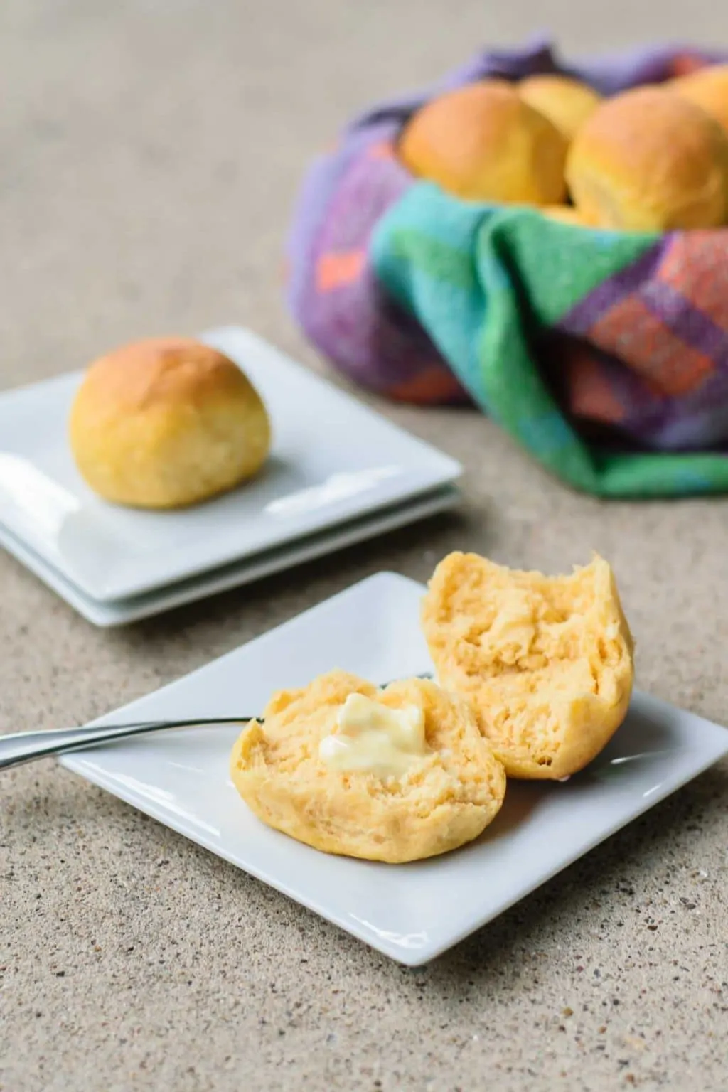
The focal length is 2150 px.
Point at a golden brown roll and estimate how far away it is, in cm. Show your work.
Position in the image: (370, 769)
Edges: (232, 751), (503, 784)
Size in the image = sqrt((503 - 232)**2 + (784 - 751)**2) = 273 px
True size ~ 7.2 cm
Depth = focal length * true size / size in the image = 2150 * 7.2 / 273 = 56.7 cm
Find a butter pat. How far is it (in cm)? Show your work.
Position in the image: (375, 739)
Edges: (319, 743), (424, 734)
Size in the image = sqrt((424 - 319)**2 + (743 - 734)**2) = 105 px
True size ~ 2.8 cm
Depth = focal length * true size / size in the image = 2150 * 2.8 / 105 = 57.3 cm
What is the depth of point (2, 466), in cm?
75.4
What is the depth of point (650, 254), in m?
0.739
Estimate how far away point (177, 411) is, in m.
0.714
